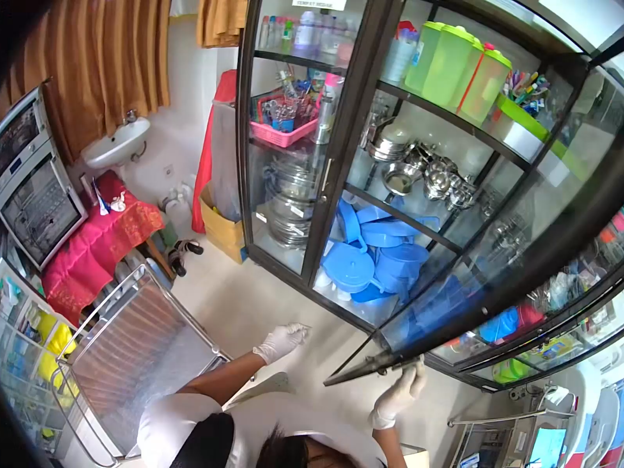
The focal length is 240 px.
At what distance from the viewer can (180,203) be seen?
1.631 metres

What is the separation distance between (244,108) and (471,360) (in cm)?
168.8

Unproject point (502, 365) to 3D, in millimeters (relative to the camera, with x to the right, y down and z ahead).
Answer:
(1137, 821, 950)

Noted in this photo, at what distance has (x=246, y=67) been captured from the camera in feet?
2.187

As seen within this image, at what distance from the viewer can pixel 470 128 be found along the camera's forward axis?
1.505 ft

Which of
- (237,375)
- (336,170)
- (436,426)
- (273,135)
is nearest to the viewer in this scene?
(237,375)

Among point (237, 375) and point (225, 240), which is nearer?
point (237, 375)

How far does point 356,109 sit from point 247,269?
4.530 feet

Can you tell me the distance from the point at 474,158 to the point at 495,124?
0.445 meters

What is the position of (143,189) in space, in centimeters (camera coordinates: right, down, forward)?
(-119.5, -30.7, 136.8)

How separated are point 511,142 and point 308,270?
110.7cm

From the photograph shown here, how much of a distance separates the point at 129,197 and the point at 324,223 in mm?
979

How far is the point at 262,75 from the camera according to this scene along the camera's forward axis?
1.267m

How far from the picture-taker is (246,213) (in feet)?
4.202

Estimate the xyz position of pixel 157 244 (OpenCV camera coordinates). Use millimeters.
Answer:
(-1111, 72, 1453)

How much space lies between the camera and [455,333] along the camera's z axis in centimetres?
23.9

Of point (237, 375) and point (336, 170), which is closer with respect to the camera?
point (237, 375)

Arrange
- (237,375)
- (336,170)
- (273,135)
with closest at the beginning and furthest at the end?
(237,375) < (336,170) < (273,135)

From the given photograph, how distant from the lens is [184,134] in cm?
146.4

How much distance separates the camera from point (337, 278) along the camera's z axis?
128.5 cm

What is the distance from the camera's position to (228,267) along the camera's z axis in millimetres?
1674

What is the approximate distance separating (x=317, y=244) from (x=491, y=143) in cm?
79.0
